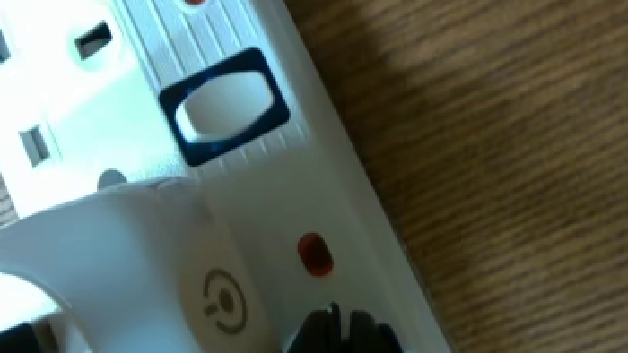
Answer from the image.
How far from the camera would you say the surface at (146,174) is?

The depth is 0.109 meters.

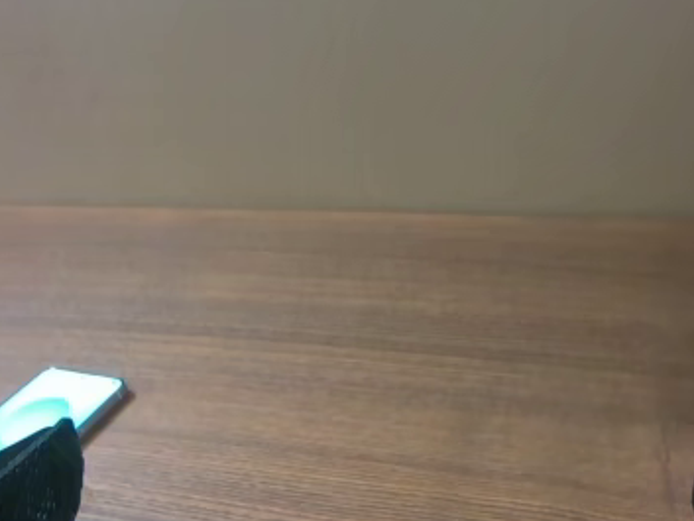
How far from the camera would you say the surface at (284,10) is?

The depth is 0.580 meters.

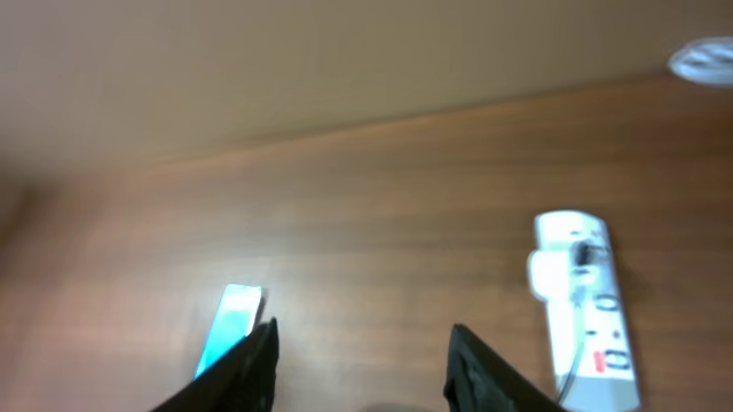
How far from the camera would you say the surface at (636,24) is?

The depth is 0.445 meters.

